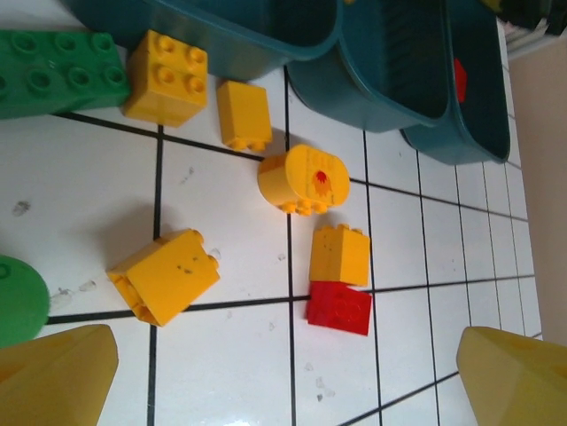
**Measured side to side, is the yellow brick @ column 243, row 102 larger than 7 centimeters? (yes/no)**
No.

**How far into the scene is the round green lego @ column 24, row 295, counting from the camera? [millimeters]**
Approx. 128 millimeters.

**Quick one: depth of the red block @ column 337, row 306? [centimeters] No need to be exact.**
Approx. 25 centimeters.

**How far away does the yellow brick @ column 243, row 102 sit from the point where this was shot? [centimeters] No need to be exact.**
Approx. 23 centimeters.

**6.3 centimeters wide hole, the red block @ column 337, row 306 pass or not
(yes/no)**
Yes.

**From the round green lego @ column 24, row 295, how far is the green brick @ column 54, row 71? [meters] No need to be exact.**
Approx. 0.10 meters.

